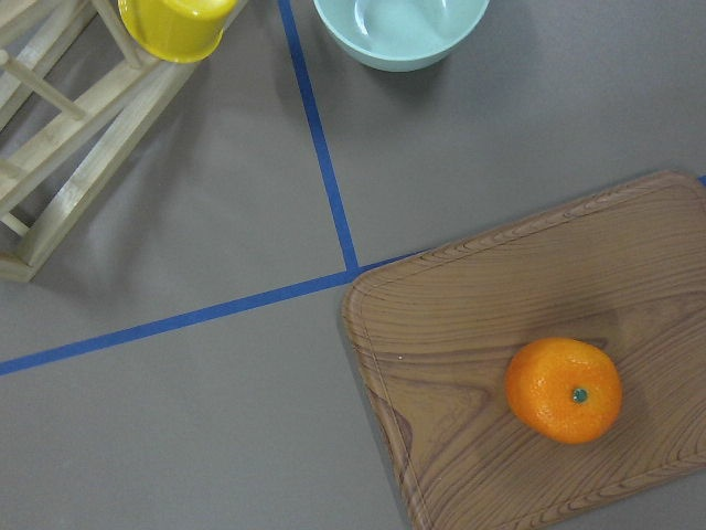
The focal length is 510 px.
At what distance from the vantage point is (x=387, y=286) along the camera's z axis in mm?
399

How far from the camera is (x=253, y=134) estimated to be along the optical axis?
429 millimetres

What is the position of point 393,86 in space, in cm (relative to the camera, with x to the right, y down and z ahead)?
(3.3, -15.2, 43.1)

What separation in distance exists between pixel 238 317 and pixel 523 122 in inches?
11.09

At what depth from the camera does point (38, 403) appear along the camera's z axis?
15.97 inches

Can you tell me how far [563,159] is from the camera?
418 mm

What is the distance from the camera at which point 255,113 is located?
431 millimetres

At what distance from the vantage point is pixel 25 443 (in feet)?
1.32

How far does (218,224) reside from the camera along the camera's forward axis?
0.42 metres

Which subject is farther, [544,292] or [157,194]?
[157,194]

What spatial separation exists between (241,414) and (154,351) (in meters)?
0.09

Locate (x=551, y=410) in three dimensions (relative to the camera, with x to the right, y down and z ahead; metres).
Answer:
(0.132, 0.095, 0.342)

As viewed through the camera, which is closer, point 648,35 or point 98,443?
point 98,443

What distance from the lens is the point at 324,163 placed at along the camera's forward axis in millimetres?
424

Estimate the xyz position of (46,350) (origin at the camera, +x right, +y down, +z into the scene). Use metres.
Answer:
(-0.246, 0.066, 0.410)

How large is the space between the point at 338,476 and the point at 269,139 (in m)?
0.28

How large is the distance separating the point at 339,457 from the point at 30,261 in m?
0.29

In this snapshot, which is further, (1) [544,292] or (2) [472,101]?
(2) [472,101]

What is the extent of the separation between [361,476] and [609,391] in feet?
0.62

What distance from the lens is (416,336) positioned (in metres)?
0.39

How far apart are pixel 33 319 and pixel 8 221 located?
0.08 m
